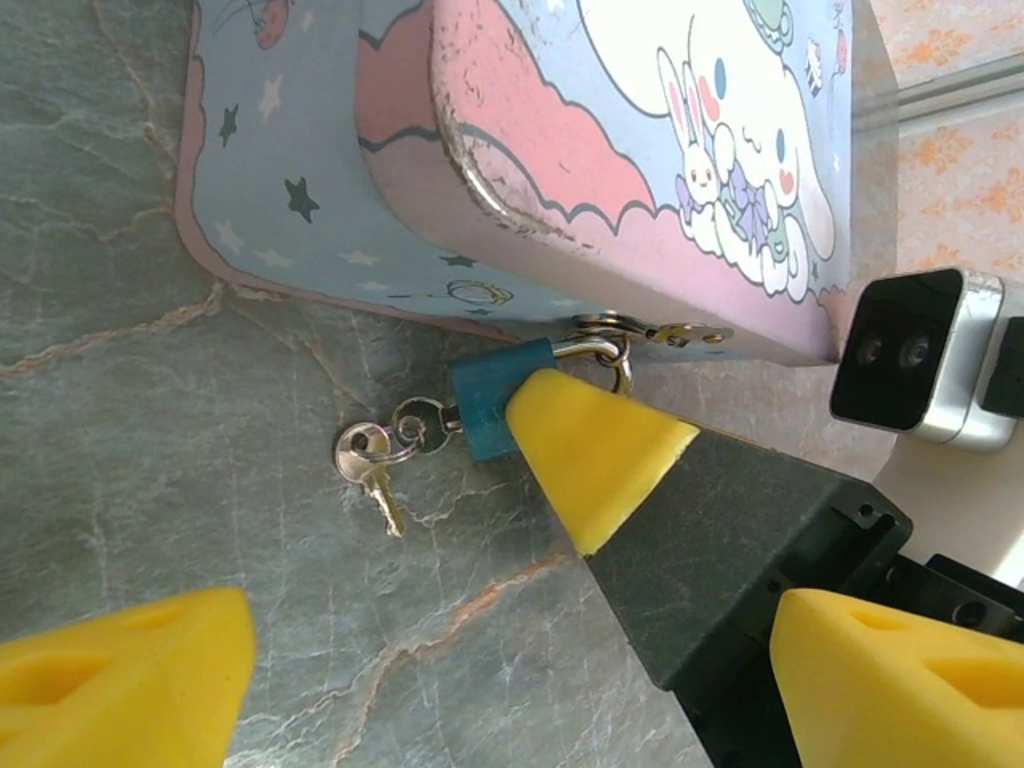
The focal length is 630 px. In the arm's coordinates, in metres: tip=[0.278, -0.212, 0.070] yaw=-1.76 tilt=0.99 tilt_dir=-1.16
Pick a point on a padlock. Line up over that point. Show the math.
Padlock: pixel (485, 400)
Where the gripper would land: (291, 560)
Error right in the image ≈ 0.039 m
Error up in the image ≈ 0.033 m
Image right, in the arm's axes = (cos(yaw), sin(yaw)) = (cos(-1.76), sin(-1.76)) = (-0.188, -0.982)
Image up, in the arm's axes = (-sin(yaw), cos(yaw)) = (0.982, -0.188)
Move = error right × image right + error up × image up = 0.039 × (-0.188, -0.982) + 0.033 × (0.982, -0.188) = (0.025, -0.045) m
New position = tip + move = (0.278, -0.212) + (0.025, -0.045) = (0.303, -0.257) m
Length of the move = √(0.025² + (-0.045)²) = 0.051 m
Lined up already (within 0.02 m)? 0.051 ≥ 0.02, so no
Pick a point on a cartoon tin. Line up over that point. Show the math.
Cartoon tin: pixel (640, 144)
Where the gripper would land: (291, 560)
Error right in the image ≈ 0.014 m
Error up in the image ≈ 0.072 m
Image right, in the arm's axes = (cos(yaw), sin(yaw)) = (cos(-1.76), sin(-1.76)) = (-0.188, -0.982)
Image up, in the arm's axes = (-sin(yaw), cos(yaw)) = (0.982, -0.188)
Move = error right × image right + error up × image up = 0.014 × (-0.188, -0.982) + 0.072 × (0.982, -0.188) = (0.068, -0.027) m
New position = tip + move = (0.278, -0.212) + (0.068, -0.027) = (0.346, -0.239) m
Length of the move = √(0.068² + (-0.027)²) = 0.073 m
Lined up already (within 0.02 m)? 0.073 ≥ 0.02, so no
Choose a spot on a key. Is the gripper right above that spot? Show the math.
Key: pixel (381, 500)
Where the gripper would land: (291, 560)
Error right in the image ≈ 0.024 m
Error up in the image ≈ 0.010 m
Image right, in the arm's axes = (cos(yaw), sin(yaw)) = (cos(-1.76), sin(-1.76)) = (-0.188, -0.982)
Image up, in the arm's axes = (-sin(yaw), cos(yaw)) = (0.982, -0.188)
Move = error right × image right + error up × image up = 0.024 × (-0.188, -0.982) + 0.010 × (0.982, -0.188) = (0.005, -0.025) m
New position = tip + move = (0.278, -0.212) + (0.005, -0.025) = (0.283, -0.237) m
Length of the move = √(0.005² + (-0.025)²) = 0.025 m
Lined up (within 0.02 m)? 0.025 ≥ 0.02, so no
